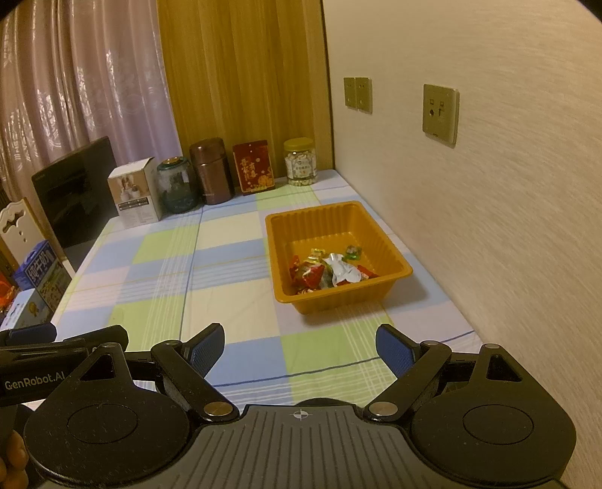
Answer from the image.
which one is more distant point (497, 270) or point (238, 364)
point (238, 364)
Is the gap between the camera and point (210, 227) smaller than 310 millimetres? Yes or no?
no
What's the camera's distance to point (335, 160), in mm?
around 941 millimetres
Can you tell how much farther the camera is from point (257, 269) than from point (291, 318), in mm?
around 112 millimetres
Checking: how far is point (202, 339) from my camera right now, in mm?
around 105 millimetres
